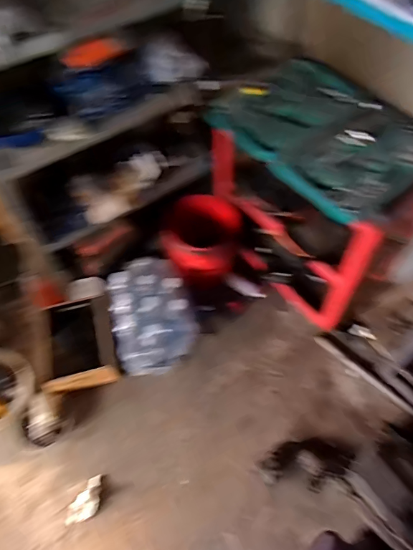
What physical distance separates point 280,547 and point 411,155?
1262 millimetres

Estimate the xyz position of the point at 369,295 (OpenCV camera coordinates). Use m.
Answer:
(0.677, 0.085, 1.675)

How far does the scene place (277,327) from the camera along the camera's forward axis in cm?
158.6

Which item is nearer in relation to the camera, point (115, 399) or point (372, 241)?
point (372, 241)

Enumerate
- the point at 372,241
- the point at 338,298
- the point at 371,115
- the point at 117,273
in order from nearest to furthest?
the point at 372,241 < the point at 371,115 < the point at 338,298 < the point at 117,273

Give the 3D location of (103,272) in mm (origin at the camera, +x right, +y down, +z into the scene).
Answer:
(-393, -10, 1541)

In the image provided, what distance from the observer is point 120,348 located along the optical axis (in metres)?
1.425

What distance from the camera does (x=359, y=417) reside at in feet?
4.563

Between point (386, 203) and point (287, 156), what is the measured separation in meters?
0.305

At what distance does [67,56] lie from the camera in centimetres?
104.8

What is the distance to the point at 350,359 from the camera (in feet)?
5.016

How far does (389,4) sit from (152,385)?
1.441 metres

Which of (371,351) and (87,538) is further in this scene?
(371,351)

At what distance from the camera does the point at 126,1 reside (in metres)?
1.103

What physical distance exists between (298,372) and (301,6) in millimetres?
1253

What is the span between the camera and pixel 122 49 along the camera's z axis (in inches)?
44.55

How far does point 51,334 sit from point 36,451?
39.3 centimetres

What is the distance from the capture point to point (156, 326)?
56.53 inches

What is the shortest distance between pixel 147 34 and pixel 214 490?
153.3 centimetres

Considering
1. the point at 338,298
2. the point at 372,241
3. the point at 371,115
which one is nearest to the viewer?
the point at 372,241

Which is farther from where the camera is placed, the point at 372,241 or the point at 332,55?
the point at 332,55

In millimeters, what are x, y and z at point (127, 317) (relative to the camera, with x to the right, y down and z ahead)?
(-283, 152, 1441)

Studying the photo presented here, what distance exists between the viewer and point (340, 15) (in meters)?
1.343
